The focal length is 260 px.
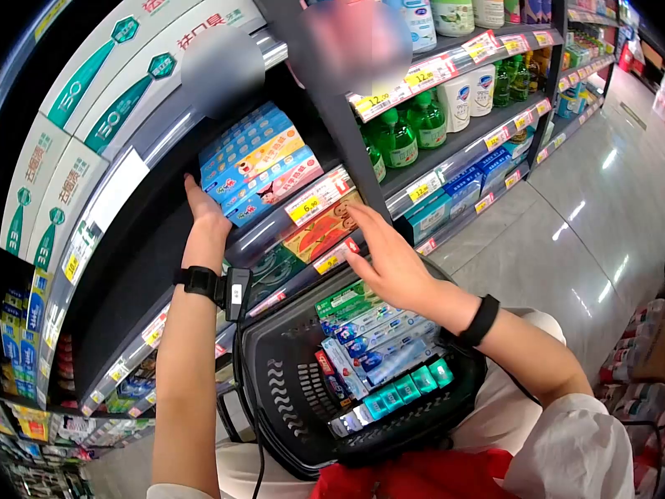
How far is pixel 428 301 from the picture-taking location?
266 millimetres

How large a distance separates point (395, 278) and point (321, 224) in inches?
8.10

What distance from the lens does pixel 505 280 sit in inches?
28.63

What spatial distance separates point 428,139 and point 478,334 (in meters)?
0.39

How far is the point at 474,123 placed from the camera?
1.607ft

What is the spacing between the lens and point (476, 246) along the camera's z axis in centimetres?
80.6

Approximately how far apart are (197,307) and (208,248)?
0.08 metres

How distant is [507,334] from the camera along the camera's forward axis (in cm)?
22.1

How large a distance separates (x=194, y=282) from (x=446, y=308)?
0.962 feet

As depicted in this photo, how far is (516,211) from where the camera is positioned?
2.536ft

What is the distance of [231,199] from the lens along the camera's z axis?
0.34m

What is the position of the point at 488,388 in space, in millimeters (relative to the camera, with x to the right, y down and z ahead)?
(240, 209, 294)

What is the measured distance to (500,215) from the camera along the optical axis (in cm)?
78.6

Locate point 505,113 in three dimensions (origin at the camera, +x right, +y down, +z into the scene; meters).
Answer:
(0.438, -0.359, 0.475)

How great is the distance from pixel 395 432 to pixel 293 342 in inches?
14.64

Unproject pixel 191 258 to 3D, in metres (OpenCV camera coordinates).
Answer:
(-0.180, 0.009, 0.292)

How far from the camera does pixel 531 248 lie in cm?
71.2

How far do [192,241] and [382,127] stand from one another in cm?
39.4
